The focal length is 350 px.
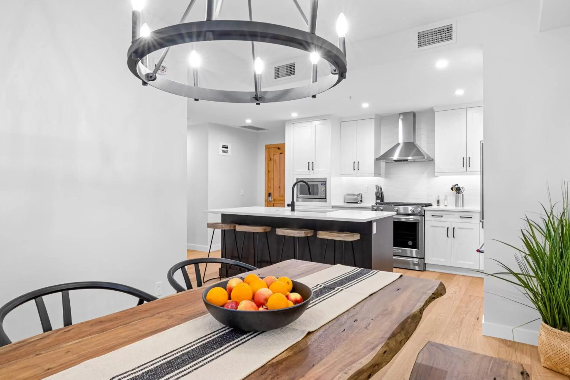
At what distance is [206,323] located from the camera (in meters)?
1.25

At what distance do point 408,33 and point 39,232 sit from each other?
3495 mm

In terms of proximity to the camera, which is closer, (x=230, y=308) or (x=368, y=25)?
(x=230, y=308)

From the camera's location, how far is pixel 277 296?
1.15 m

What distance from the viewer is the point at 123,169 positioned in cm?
288

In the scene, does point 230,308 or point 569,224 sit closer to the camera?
point 230,308

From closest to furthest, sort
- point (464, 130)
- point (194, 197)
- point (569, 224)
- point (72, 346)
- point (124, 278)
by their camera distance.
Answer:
point (72, 346) < point (569, 224) < point (124, 278) < point (464, 130) < point (194, 197)

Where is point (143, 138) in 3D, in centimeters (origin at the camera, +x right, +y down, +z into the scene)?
(-125, -46, 304)

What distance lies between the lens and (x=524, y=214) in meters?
2.77

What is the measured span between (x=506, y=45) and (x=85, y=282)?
11.0 ft

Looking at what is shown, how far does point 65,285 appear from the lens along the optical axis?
1446 millimetres

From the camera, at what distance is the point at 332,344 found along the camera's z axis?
112 centimetres

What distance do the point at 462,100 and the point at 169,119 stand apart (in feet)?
13.5

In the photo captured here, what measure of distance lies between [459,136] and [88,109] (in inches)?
191

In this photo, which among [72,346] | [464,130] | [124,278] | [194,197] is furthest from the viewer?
[194,197]

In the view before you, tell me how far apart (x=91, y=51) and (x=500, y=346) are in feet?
12.7

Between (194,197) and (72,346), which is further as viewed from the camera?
(194,197)

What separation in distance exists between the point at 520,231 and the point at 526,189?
1.12ft

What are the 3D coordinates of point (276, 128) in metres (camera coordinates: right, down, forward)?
(-0.19, -1.29, 7.28)

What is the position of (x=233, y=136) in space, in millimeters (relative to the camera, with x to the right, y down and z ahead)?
(-1044, -1081, 7043)

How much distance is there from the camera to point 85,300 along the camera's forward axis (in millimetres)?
2632

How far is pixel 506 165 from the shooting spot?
282 centimetres

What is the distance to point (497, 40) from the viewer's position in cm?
285
